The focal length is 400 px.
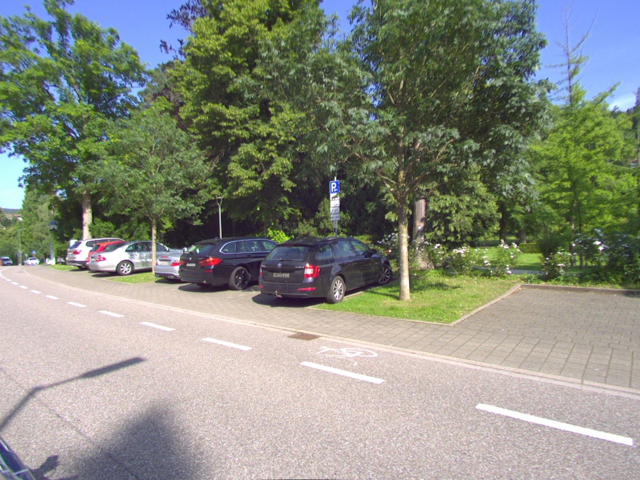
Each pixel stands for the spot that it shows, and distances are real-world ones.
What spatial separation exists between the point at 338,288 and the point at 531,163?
438 cm

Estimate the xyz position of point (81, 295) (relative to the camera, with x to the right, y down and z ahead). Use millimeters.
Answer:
(-7398, 1669, 12109)

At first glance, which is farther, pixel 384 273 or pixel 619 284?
pixel 384 273

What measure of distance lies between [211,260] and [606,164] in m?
22.0

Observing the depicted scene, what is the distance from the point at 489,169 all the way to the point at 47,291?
548 inches

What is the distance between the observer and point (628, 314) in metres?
6.70

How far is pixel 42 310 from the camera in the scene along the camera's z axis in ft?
30.4

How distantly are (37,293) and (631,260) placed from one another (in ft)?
53.8

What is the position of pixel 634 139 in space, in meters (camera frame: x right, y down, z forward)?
(14.59, -4.54, 19.11)

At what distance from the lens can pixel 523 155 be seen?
23.1 ft

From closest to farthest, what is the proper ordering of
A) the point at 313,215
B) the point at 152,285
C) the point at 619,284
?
1. the point at 619,284
2. the point at 152,285
3. the point at 313,215

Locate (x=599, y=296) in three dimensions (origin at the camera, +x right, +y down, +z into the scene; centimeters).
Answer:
(568, 111, 836)

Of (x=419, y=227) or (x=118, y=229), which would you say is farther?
(x=118, y=229)

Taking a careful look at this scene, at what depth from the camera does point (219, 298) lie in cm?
1037

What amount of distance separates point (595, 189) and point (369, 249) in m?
13.5

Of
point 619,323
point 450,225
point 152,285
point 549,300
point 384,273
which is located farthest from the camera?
point 450,225

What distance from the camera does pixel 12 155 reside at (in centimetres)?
2862

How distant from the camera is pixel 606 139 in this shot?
74.0 ft

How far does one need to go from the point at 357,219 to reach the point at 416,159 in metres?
18.1

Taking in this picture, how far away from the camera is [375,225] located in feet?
85.5

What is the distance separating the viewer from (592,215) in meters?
18.5

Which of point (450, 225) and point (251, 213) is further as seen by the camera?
point (251, 213)

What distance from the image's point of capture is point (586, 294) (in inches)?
341
